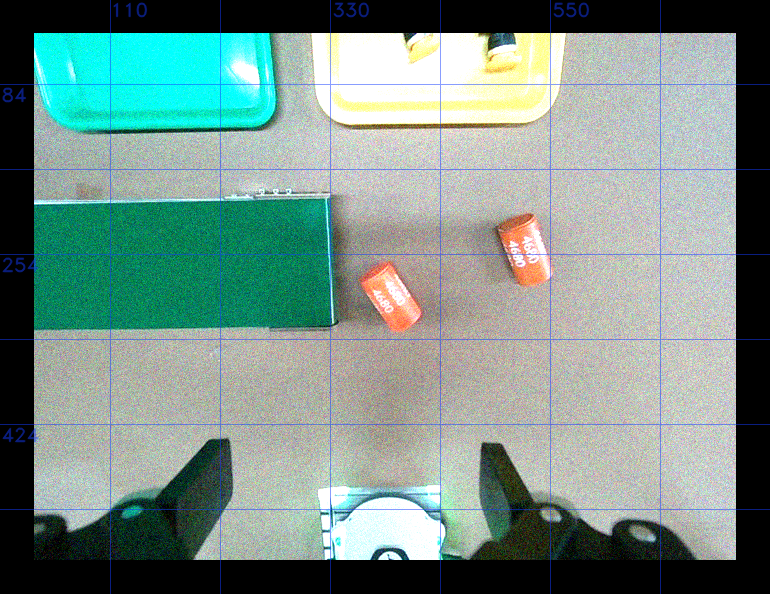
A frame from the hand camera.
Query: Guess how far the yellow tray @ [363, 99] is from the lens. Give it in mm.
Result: 484 mm
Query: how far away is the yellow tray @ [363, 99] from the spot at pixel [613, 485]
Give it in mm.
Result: 700 mm
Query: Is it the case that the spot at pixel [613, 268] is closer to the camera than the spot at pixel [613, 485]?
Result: yes
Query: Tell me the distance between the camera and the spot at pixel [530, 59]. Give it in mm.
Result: 471 mm
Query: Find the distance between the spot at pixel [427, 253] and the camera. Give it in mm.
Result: 552 mm
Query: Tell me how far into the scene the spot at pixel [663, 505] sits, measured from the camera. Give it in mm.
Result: 708 mm
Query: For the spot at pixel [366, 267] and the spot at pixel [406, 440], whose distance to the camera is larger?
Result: the spot at pixel [406, 440]
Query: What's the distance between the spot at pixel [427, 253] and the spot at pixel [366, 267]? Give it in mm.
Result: 81 mm
